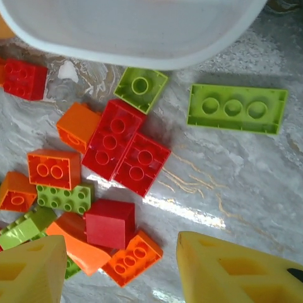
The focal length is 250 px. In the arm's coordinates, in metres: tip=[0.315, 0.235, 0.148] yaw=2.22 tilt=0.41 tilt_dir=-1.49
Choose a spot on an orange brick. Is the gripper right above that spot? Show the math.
Orange brick: pixel (133, 257)
Where the gripper would land: (171, 159)
Offset right in the picture ≈ -0.033 m
Offset up in the picture ≈ -0.102 m
Picture right, in the arm's axes = (cos(yaw), sin(yaw)) = (cos(2.22), sin(2.22)) = (-0.605, 0.797)
Picture up, in the arm's axes = (-sin(yaw), cos(yaw)) = (-0.797, -0.605)
Move = offset right · picture right + offset up · picture up = -0.033 · (-0.605, 0.797) + (-0.102) · (-0.797, -0.605) = (0.101, 0.035) m
New position = tip + move = (0.315, 0.235) + (0.101, 0.035) = (0.416, 0.270) m
Length of the move = √(0.101² + 0.035²) = 0.107 m
Lined up (within 0.02 m)? 0.107 ≥ 0.02, so no
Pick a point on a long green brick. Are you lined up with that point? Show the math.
Long green brick: pixel (237, 109)
Where the gripper would land: (171, 159)
Offset right in the picture ≈ 0.048 m
Offset up in the picture ≈ 0.044 m
Picture right, in the arm's axes = (cos(yaw), sin(yaw)) = (cos(2.22), sin(2.22)) = (-0.605, 0.797)
Picture up, in the arm's axes = (-sin(yaw), cos(yaw)) = (-0.797, -0.605)
Move = offset right · picture right + offset up · picture up = 0.048 · (-0.605, 0.797) + 0.044 · (-0.797, -0.605) = (-0.064, 0.012) m
New position = tip + move = (0.315, 0.235) + (-0.064, 0.012) = (0.251, 0.247) m
Length of the move = √((-0.064)² + 0.012²) = 0.065 m
Lined up (within 0.02 m)? 0.065 ≥ 0.02, so no
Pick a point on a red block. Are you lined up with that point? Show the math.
Red block: pixel (110, 222)
Where the gripper would land: (171, 159)
Offset right in the picture ≈ -0.048 m
Offset up in the picture ≈ -0.054 m
Picture right, in the arm's axes = (cos(yaw), sin(yaw)) = (cos(2.22), sin(2.22)) = (-0.605, 0.797)
Picture up, in the arm's axes = (-sin(yaw), cos(yaw)) = (-0.797, -0.605)
Move = offset right · picture right + offset up · picture up = -0.048 · (-0.605, 0.797) + (-0.054) · (-0.797, -0.605) = (0.072, -0.006) m
New position = tip + move = (0.315, 0.235) + (0.072, -0.006) = (0.387, 0.229) m
Length of the move = √(0.072² + (-0.006)²) = 0.072 m
Lined up (within 0.02 m)? 0.072 ≥ 0.02, so no
